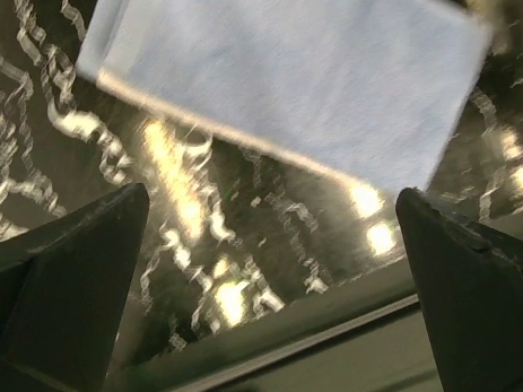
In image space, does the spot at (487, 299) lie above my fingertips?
No.

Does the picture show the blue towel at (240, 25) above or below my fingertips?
In the picture, the blue towel at (240, 25) is above the fingertips.

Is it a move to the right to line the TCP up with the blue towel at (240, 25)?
no

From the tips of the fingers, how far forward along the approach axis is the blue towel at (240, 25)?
15.6 cm or so.

